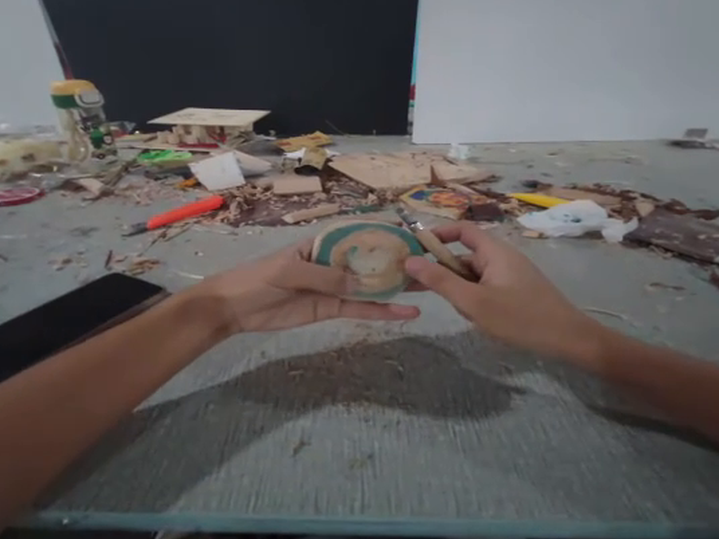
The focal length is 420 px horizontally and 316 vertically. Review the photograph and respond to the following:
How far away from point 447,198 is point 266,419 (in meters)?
0.424

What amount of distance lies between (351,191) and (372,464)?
0.476 metres

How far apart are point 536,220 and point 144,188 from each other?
59.8cm

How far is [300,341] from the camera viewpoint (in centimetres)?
35.6

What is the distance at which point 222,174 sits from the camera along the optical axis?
666 mm

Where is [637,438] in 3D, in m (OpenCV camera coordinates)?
(0.165, 0.130, 0.289)

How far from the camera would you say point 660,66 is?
893 mm

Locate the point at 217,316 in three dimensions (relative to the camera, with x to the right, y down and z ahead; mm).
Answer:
(-89, 38, 278)

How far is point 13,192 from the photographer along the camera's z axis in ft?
2.086

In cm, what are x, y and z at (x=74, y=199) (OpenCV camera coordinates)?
(-44.1, -14.3, 62.9)

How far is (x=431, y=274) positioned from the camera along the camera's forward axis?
0.282 m

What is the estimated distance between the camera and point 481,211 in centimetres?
55.0

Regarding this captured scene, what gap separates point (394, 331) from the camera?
1.207 feet

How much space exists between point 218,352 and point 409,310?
0.159 meters

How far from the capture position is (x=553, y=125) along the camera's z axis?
948 millimetres

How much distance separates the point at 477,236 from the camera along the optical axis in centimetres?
29.0
